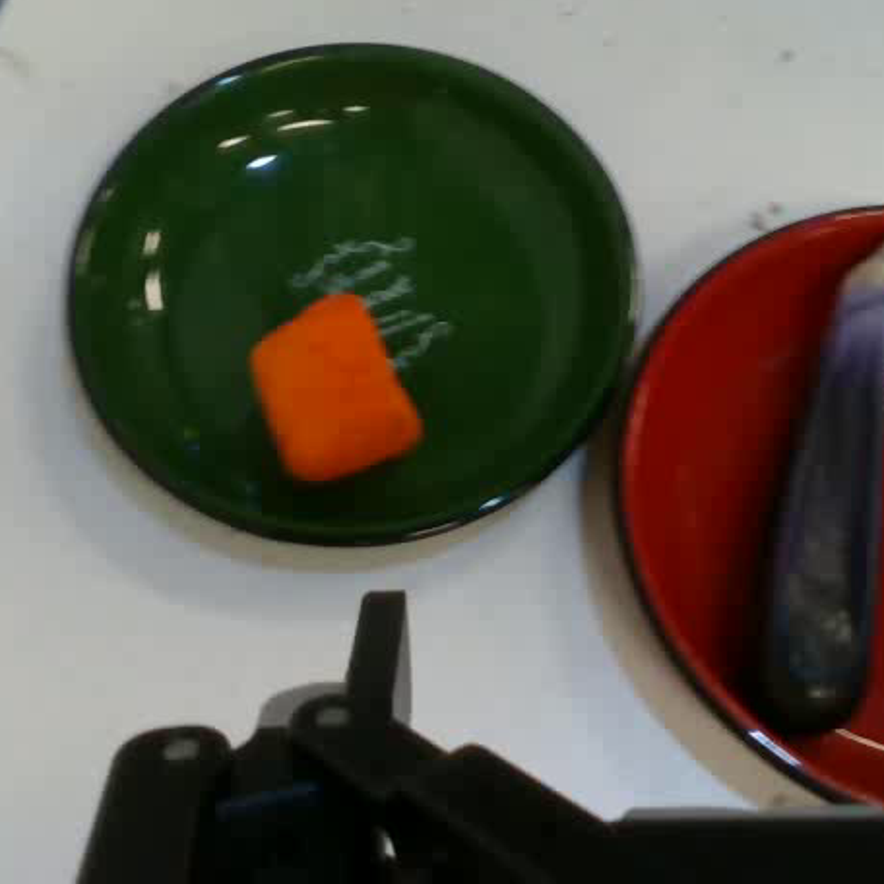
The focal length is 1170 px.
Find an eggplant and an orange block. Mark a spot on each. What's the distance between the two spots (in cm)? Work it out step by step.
Eggplant: at (836, 516), depth ≈ 42.5 cm
Orange block: at (334, 390), depth ≈ 41.9 cm
Difference in the image plane ≈ 18.6 cm
Depth difference = 42.5 − 41.9 = 0.6 cm
Straight-line distance = √(difference in the image plane² + depth difference²) = √(18.6² + 0.6²) = 18.6 cm
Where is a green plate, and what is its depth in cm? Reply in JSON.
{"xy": [468, 169], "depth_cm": 51.4}
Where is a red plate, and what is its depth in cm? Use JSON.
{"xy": [681, 441], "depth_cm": 46.1}
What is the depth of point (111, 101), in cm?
54.0
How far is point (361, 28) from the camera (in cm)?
56.1
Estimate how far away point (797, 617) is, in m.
0.41
